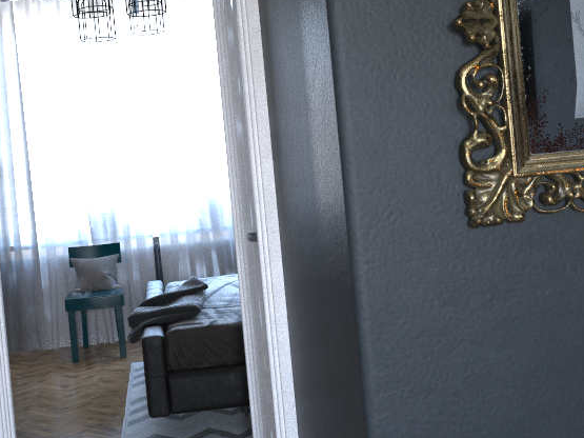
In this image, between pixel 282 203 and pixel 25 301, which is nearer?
pixel 282 203

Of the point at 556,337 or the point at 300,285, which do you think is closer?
the point at 556,337

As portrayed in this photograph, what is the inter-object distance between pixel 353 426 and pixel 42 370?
5.06m

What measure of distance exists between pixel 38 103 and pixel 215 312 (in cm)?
300

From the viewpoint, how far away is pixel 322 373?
2315 mm

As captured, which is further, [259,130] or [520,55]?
[259,130]

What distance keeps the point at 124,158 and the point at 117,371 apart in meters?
1.79

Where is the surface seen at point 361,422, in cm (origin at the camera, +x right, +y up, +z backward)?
(13, -40, -188)

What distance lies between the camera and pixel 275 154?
2.79 meters

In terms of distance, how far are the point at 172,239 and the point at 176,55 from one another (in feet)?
4.81

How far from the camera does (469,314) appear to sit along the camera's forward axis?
1839 millimetres

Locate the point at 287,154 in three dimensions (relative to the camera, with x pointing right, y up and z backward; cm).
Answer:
(-1, 18, -252)

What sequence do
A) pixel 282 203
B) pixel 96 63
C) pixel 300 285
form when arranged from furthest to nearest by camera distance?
pixel 96 63, pixel 282 203, pixel 300 285

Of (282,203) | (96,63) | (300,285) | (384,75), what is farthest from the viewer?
(96,63)

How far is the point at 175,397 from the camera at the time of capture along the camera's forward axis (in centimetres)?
466

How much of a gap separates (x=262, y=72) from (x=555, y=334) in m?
1.33

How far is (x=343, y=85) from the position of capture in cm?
177

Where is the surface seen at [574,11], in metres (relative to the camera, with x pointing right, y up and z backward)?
(0.54, 0.40, -1.81)

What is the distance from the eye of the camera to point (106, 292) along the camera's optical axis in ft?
22.7

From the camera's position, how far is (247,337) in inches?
153

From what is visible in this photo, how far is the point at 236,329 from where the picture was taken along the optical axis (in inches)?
189

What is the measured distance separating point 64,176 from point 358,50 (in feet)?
19.0

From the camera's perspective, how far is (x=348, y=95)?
1.78 metres
